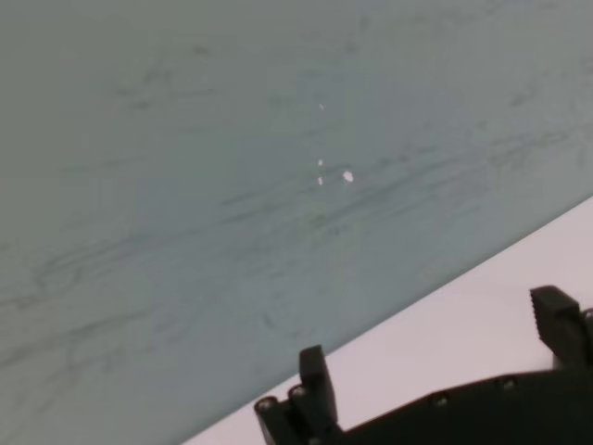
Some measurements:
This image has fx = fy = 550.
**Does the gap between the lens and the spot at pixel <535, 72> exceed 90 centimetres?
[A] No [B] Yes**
[A]

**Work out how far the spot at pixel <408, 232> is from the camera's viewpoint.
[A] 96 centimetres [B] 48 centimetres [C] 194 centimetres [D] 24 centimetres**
[B]

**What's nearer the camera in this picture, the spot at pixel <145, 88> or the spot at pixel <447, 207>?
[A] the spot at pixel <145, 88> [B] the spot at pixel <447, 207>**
[A]

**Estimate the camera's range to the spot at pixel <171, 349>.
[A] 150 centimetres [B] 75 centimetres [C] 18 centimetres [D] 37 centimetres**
[D]

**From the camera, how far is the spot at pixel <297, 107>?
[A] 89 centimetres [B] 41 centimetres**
[B]

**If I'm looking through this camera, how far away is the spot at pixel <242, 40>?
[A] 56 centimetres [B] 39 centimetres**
[B]

